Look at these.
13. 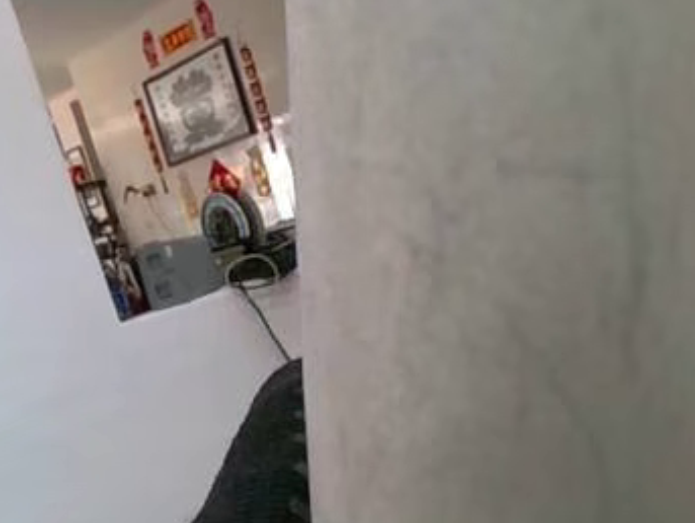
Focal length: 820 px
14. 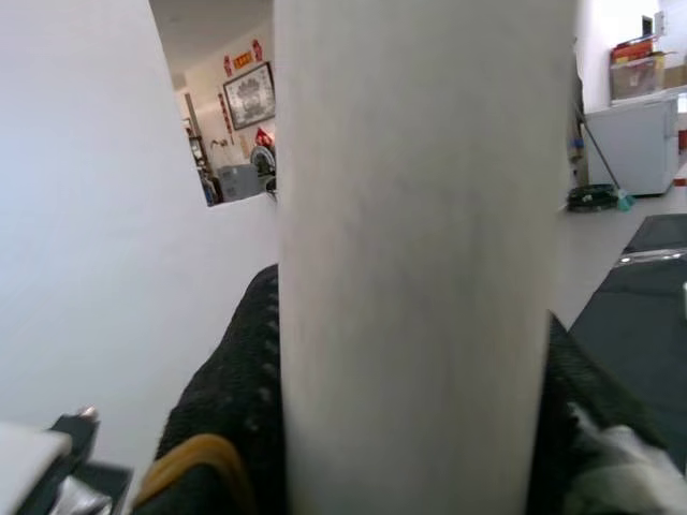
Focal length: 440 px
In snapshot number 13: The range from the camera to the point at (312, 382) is 6.2 cm.
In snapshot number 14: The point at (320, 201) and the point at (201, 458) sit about 3.7 cm from each other.
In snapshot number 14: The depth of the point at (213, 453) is 5.5 cm.
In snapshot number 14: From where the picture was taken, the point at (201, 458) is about 5.6 cm away.
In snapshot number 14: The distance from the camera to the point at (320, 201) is 5.6 cm.
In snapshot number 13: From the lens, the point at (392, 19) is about 5.6 cm away.
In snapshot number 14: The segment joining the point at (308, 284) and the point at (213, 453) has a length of 2.5 cm.
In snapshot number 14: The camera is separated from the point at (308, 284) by 5.6 cm.
